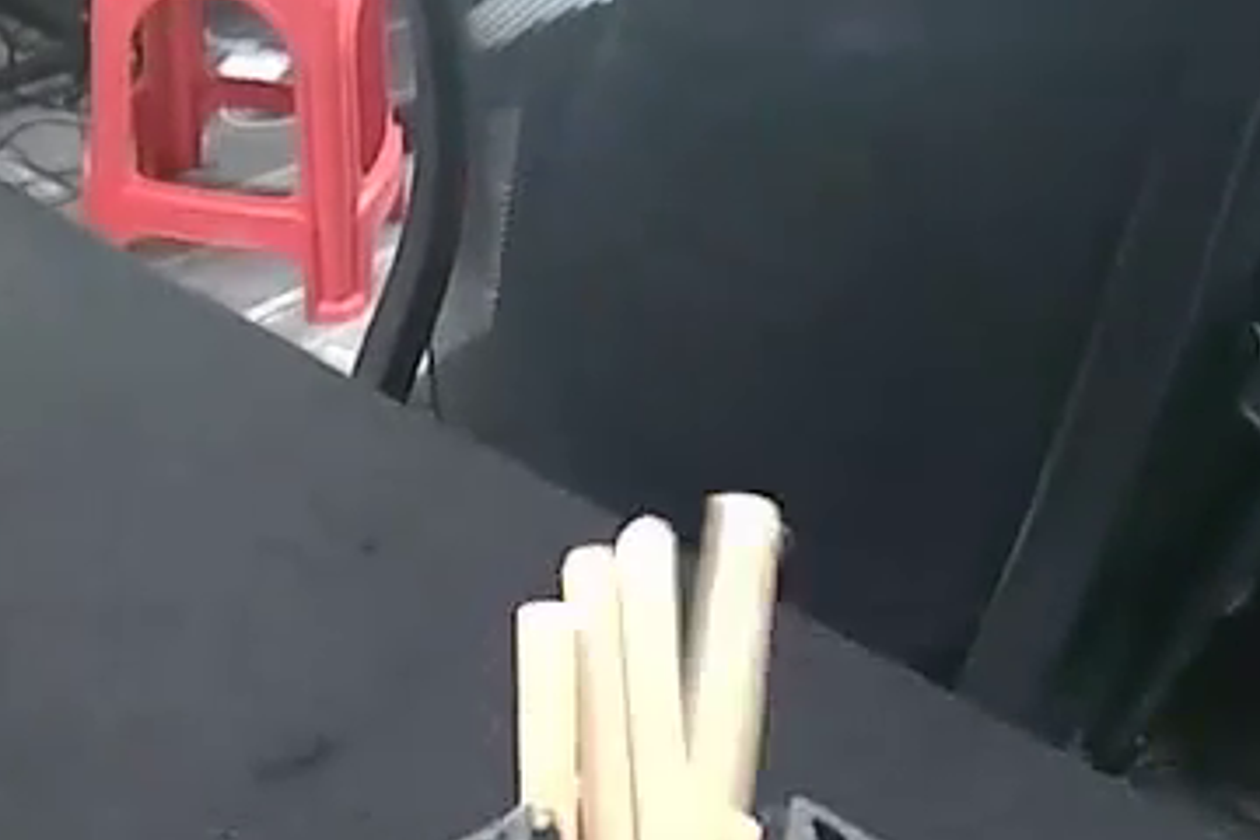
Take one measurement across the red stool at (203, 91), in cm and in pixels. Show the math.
True size ≈ 28.2 cm
Edge pixels: (92, 91), (386, 91)
Size in the image = 386 - 92 = 294 px
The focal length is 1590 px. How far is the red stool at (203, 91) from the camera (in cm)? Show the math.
Distance from the camera = focal length · true size / size in the image = 1590 · 28.2 / 294 = 152.5 cm
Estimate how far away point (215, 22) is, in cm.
174.6
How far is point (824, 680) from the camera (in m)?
0.396
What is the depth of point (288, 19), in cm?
149.6
